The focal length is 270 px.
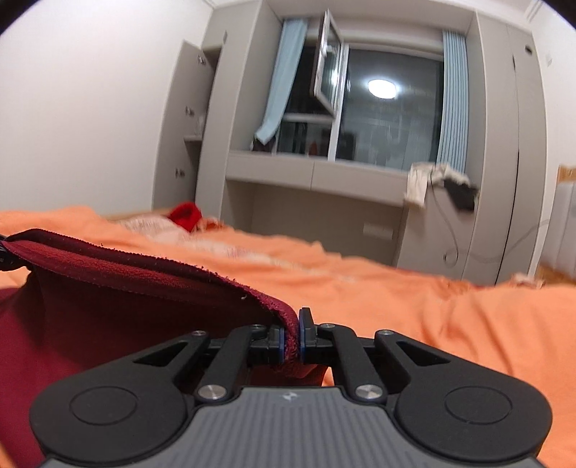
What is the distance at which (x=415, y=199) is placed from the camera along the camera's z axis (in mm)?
1456

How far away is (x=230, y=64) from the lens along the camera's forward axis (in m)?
1.75

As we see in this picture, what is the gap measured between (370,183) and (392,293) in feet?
4.01

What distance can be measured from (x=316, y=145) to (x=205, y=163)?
42.15 inches

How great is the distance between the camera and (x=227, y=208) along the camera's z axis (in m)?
2.05

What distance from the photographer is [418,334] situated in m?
0.39

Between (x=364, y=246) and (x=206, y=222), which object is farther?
(x=364, y=246)

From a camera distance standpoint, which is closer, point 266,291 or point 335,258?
point 266,291

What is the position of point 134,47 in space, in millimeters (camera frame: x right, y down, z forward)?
(-1146, -1475, 1242)

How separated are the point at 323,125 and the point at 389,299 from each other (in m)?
2.23

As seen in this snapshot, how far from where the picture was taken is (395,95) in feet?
7.07

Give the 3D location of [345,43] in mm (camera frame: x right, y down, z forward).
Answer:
(520, -2047, 2006)

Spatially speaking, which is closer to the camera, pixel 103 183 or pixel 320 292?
pixel 320 292

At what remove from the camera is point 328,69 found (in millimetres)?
1878

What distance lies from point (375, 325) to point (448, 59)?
245.0cm

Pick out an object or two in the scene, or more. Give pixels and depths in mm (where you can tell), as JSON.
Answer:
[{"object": "orange bedcover", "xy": [432, 306], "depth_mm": 436}, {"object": "garment", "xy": [126, 288]}]

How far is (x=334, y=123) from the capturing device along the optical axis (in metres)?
2.21

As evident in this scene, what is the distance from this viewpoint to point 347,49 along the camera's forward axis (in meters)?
2.02
